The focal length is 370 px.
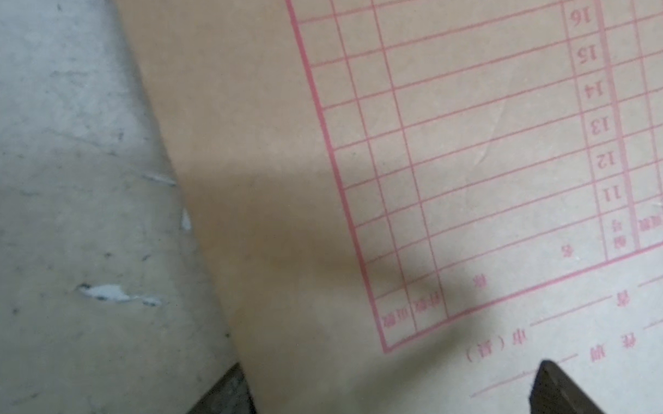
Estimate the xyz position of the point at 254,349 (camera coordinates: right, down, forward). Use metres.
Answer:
(-0.018, 0.033, 0.101)

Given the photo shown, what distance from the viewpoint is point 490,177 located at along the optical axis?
0.095m

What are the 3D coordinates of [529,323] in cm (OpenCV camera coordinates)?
(5.9, 3.2, 10.2)

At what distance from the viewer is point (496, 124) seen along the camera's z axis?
0.092m

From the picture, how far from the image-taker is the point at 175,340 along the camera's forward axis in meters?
0.104

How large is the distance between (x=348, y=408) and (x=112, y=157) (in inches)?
3.30

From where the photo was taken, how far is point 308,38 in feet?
0.290

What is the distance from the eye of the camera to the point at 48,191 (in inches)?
3.69

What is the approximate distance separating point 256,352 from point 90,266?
0.042 meters

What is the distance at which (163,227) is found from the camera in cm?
10.0

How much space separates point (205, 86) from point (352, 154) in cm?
3.7

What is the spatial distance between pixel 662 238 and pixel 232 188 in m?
0.127

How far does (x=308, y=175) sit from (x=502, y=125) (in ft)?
0.176

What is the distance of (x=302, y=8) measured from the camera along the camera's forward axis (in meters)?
0.087

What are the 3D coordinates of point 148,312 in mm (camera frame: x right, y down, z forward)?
(-43, 23, 102)

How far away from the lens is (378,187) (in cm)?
9.4

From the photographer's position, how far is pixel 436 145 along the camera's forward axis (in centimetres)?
9.3

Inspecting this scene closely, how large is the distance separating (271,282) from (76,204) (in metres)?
0.046
